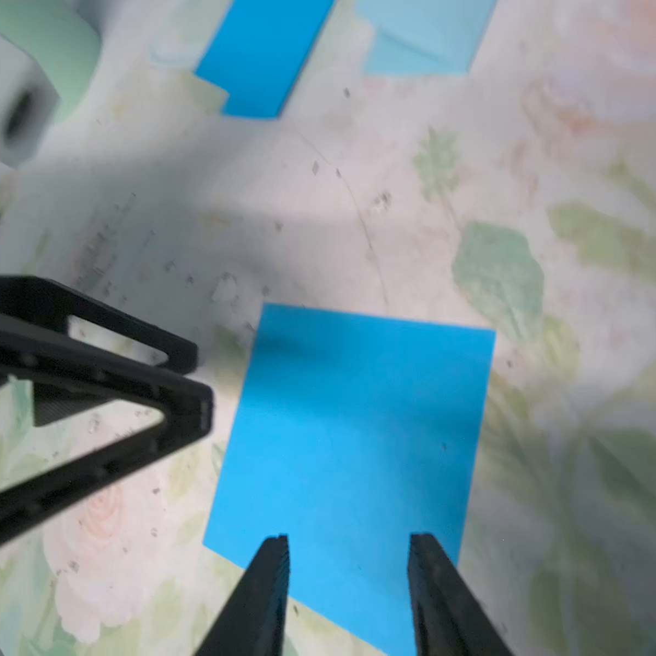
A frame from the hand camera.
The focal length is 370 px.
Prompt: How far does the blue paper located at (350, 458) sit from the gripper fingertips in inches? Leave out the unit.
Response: 2.7

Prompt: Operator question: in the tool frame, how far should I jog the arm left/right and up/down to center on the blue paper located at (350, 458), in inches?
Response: right by 0.2, down by 1.1

